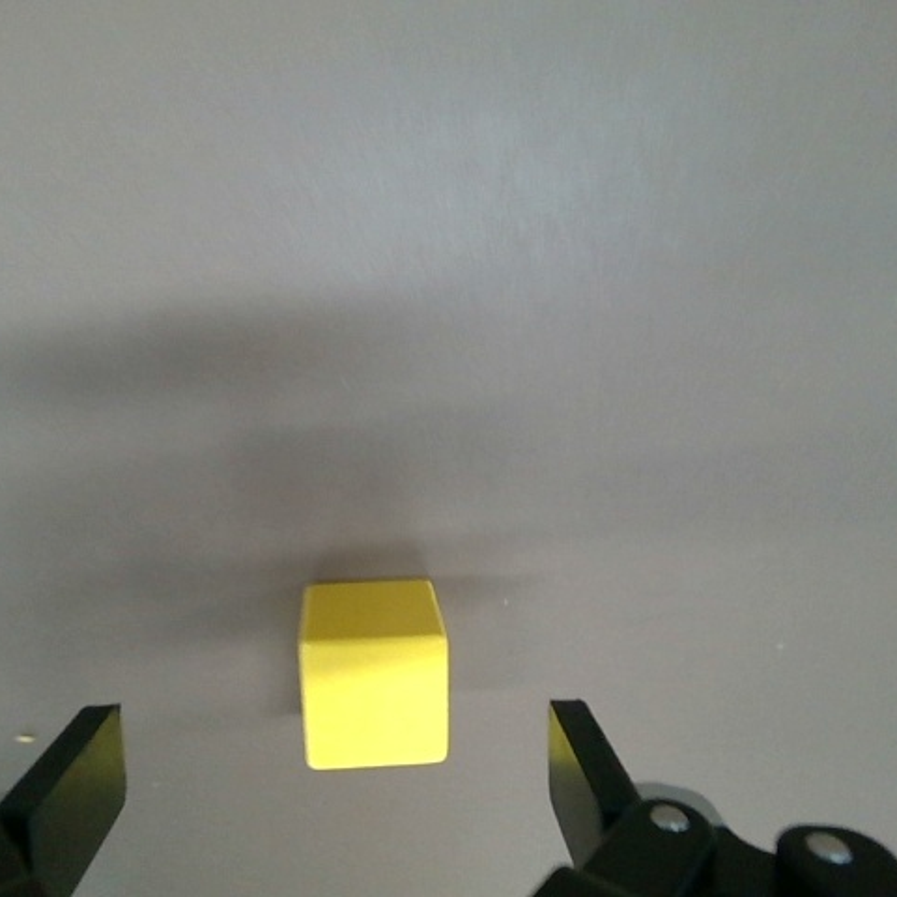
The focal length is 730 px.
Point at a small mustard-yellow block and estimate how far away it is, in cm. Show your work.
Position in the image: (372, 636)
Opposite edges: (369, 581), (379, 764)
Size in pixels = sqrt((379 - 369)^2 + (764 - 581)^2) = 183 px
Actual size: about 6.5 cm
Distance = focal length * actual size / size in pixels = 730 * 6.5 / 183 = 25.9 cm
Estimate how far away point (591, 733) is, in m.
0.132
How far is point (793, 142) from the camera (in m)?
0.247
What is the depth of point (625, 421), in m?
0.270
